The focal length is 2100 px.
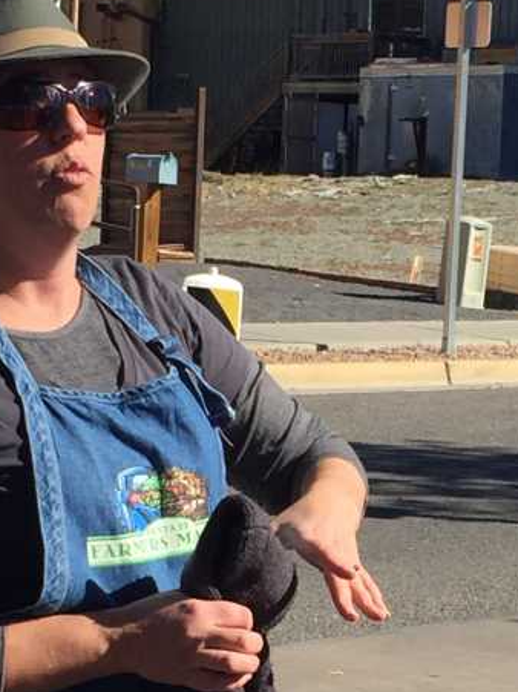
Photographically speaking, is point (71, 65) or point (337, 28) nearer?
point (71, 65)

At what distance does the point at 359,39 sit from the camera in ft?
183

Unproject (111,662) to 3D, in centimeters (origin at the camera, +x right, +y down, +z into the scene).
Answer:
(-16, 34, 228)

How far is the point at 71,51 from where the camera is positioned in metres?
2.53

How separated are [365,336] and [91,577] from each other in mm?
15349

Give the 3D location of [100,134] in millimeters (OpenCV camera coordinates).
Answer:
(-192, -256, 2597)

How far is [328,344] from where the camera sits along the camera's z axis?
55.0 ft

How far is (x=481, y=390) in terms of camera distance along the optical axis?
15494 millimetres

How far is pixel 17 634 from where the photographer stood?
2293 mm

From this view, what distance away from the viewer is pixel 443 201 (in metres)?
38.0

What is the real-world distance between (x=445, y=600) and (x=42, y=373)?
6189 mm

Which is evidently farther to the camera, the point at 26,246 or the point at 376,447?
the point at 376,447

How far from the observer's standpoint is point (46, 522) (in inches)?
92.5

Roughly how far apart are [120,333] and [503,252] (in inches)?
798

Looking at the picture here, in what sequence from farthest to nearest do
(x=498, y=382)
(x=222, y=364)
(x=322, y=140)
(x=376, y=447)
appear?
(x=322, y=140) → (x=498, y=382) → (x=376, y=447) → (x=222, y=364)

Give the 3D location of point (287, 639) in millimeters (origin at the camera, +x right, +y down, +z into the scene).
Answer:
(104, 1088, 7784)

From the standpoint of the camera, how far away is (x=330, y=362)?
15383 mm

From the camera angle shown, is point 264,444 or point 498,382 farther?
point 498,382

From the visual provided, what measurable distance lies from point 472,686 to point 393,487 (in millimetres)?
3995

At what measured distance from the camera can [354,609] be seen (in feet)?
8.44

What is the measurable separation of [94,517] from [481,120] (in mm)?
47872

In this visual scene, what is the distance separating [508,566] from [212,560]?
700 centimetres

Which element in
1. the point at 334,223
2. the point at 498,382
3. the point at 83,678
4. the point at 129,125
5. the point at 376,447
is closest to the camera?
the point at 83,678
